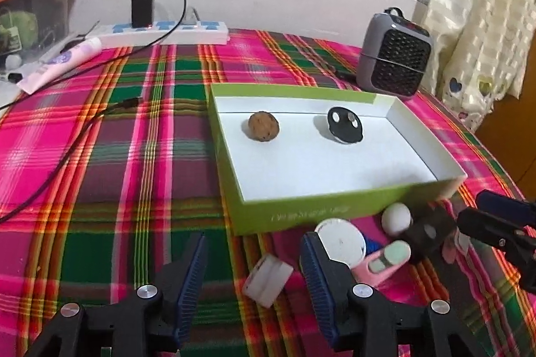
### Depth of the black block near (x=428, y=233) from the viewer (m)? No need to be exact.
Roughly 0.17 m from the viewpoint.

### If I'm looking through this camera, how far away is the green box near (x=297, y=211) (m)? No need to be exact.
The depth is 0.17 m.

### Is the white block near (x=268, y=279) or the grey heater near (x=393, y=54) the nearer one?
Going with the white block.

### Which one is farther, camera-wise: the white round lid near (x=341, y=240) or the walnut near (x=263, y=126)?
The walnut is the more distant one.

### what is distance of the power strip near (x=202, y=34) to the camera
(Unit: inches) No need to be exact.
Depth: 16 in.

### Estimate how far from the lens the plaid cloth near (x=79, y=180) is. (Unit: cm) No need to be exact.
Estimated at 18 cm.

